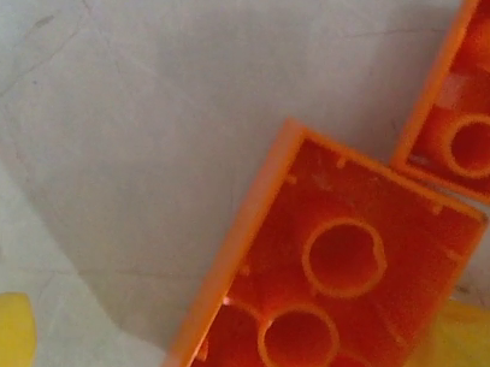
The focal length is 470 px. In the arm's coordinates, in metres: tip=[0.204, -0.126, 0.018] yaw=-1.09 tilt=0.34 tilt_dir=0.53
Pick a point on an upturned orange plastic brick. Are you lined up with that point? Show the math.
Upturned orange plastic brick: pixel (319, 294)
Where the gripper would land: (207, 317)
Gap right in the image ≈ 0.018 m
Gap up in the image ≈ 0.012 m
Image right, in the arm's axes = (cos(yaw), sin(yaw)) = (cos(-1.09), sin(-1.09)) = (0.462, -0.887)
Image up, in the arm's axes = (-sin(yaw), cos(yaw)) = (0.887, 0.462)
Move = gap right × image right + gap up × image up = 0.018 × (0.462, -0.887) + 0.012 × (0.887, 0.462) = (0.019, -0.010) m
Goal = tip + move = (0.204, -0.126) + (0.019, -0.010) = (0.223, -0.136) m
Length of the move = √(0.019² + (-0.010)²) = 0.021 m
Lined up (within 0.02 m)? 0.021 ≥ 0.02, so no
